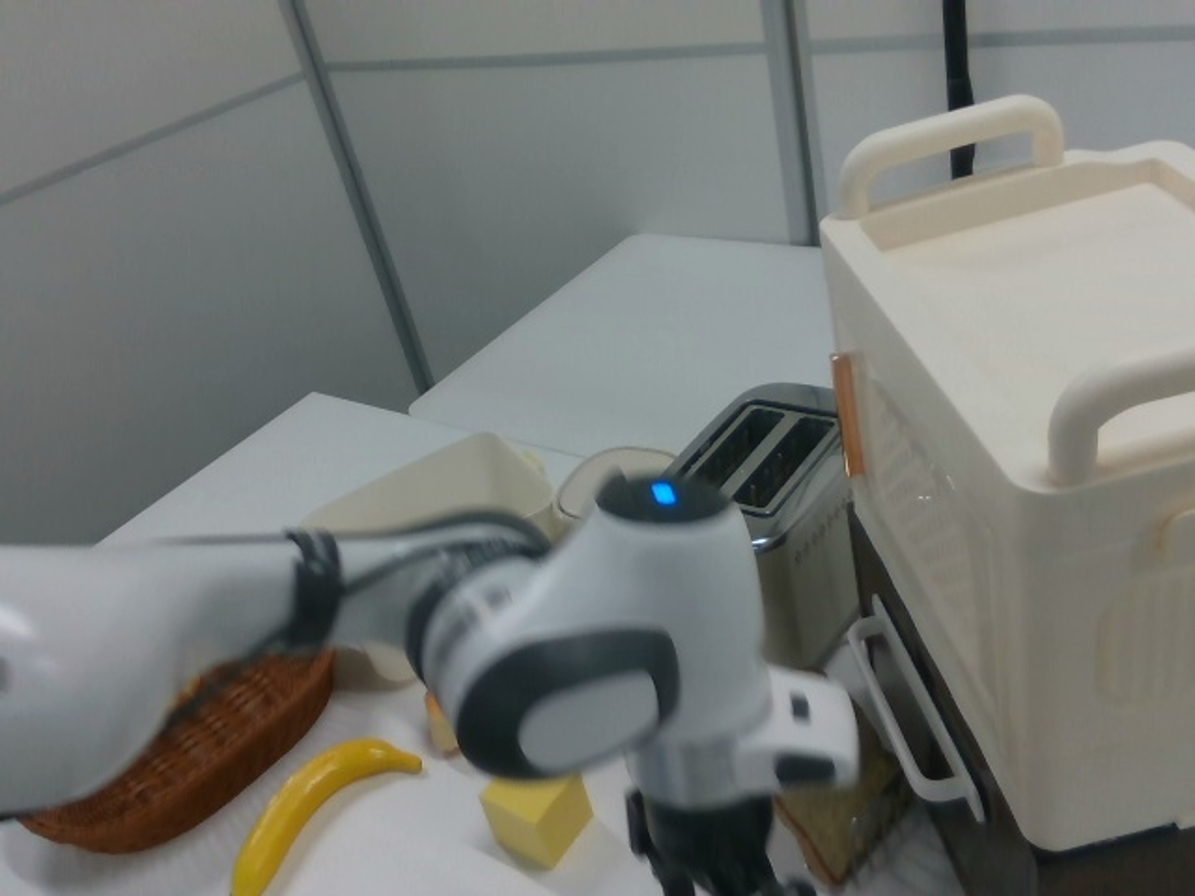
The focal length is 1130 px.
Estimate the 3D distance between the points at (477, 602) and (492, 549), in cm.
4.4
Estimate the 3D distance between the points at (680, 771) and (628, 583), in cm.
12.5
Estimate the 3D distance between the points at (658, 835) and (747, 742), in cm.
9.7
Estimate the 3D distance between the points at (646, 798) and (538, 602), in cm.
17.1
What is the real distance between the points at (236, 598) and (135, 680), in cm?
10.5
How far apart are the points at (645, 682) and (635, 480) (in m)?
0.10
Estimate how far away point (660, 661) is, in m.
0.55
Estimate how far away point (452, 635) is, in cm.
55.5
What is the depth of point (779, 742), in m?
0.60
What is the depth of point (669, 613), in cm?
55.0
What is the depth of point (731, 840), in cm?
63.1
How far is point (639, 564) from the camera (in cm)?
54.1
